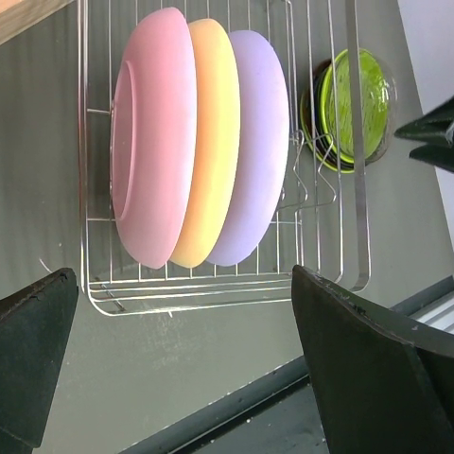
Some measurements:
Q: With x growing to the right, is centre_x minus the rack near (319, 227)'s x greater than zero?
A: No
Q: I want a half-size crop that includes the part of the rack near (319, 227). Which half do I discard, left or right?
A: Left
